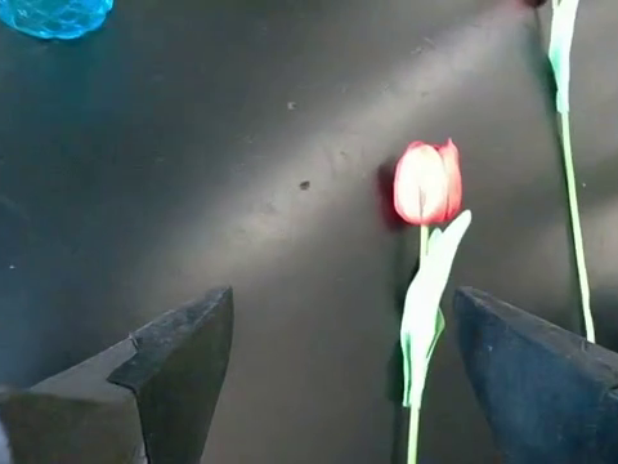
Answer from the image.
The distance from the camera to the spot at pixel column 437, row 374 is 24.4 centimeters.
In this image, the depth of the spot at pixel column 547, row 377 is roughly 7.1 centimeters.
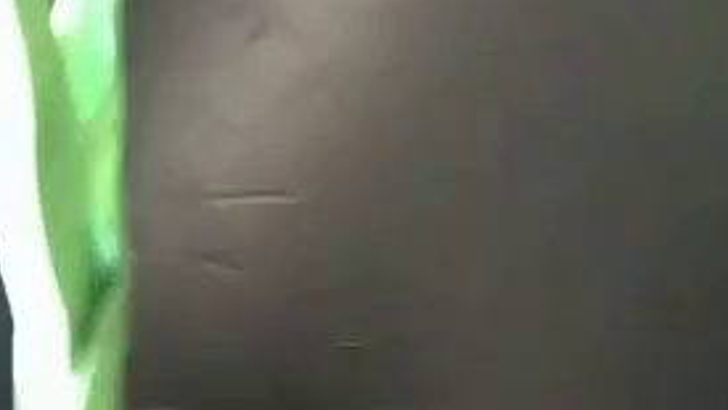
The distance from the camera to the spot at pixel column 91, row 331 is 11.3 centimeters.
In this image, the depth of the spot at pixel column 292, row 62 is roughly 15.0 centimeters.
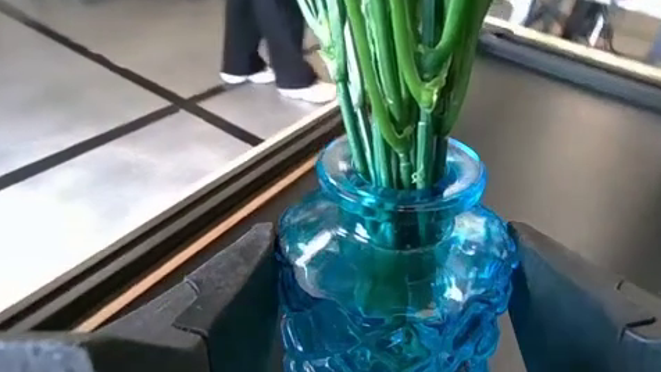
The distance from the camera to the spot at pixel column 14, row 303 is 22.8 centimeters.
In this image, the depth of the spot at pixel column 36, row 3 is roughly 288.3 centimeters.
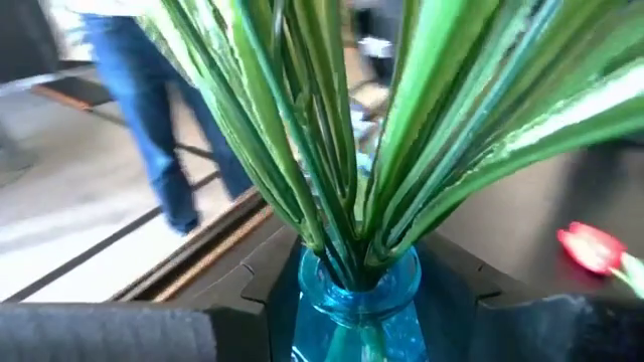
The distance from the camera to the spot at pixel column 510, row 141 is 6.5 centimeters.
In this image, the depth of the spot at pixel column 56, row 129 is roughly 283.6 centimeters.
